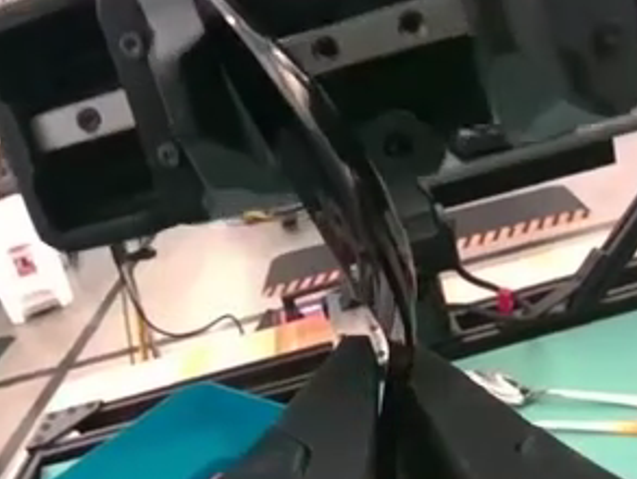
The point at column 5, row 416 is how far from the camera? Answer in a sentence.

The camera sees the point at column 5, row 416 at a depth of 279.7 cm.

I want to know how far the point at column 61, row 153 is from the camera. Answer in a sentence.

Measured from the camera, the point at column 61, row 153 is 17.5 cm away.

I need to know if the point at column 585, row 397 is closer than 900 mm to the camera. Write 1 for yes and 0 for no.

1

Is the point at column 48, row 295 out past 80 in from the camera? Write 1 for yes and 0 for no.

1

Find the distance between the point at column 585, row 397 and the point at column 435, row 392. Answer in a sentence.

The point at column 585, row 397 and the point at column 435, row 392 are 48.2 cm apart.

